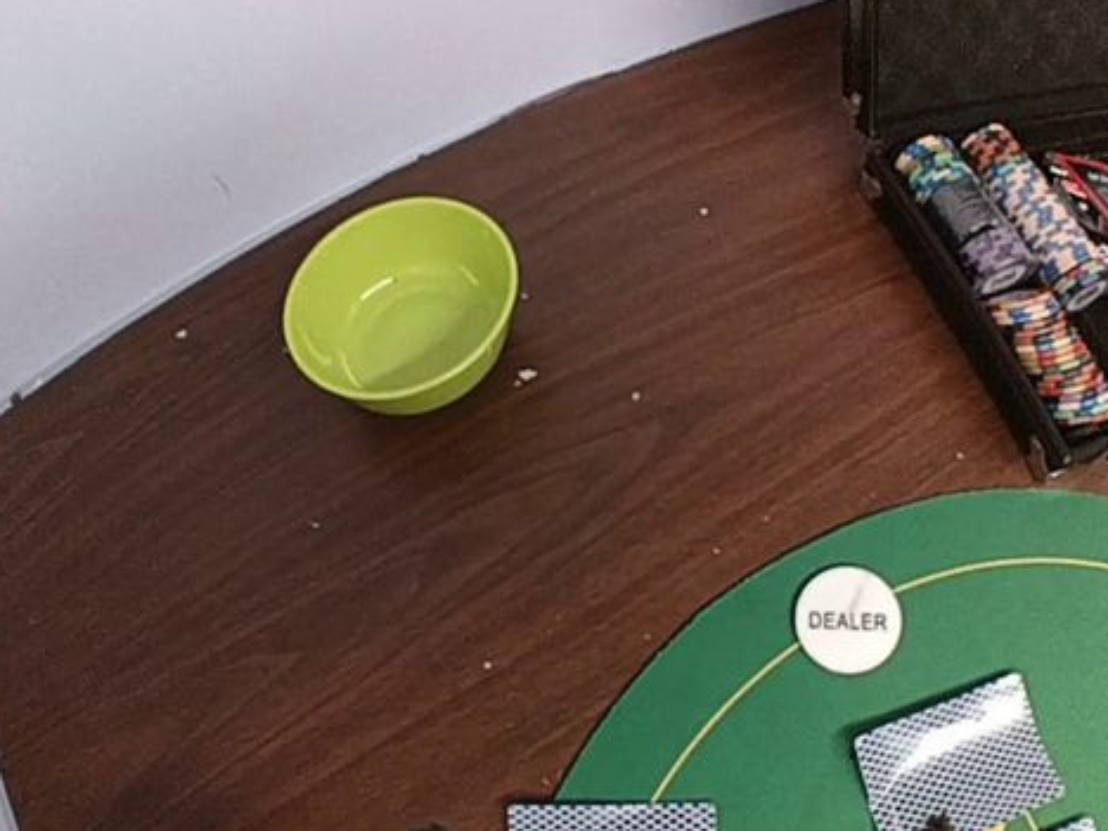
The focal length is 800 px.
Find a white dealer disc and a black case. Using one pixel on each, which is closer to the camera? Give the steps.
White dealer disc: at (848, 616), depth ≈ 33.5 cm
Black case: at (1026, 1), depth ≈ 38.2 cm
Comparison: 33.5 < 38.2
Closer to the camera: white dealer disc
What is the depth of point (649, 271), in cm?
41.3
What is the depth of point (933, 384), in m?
0.39
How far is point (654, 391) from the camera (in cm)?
38.4
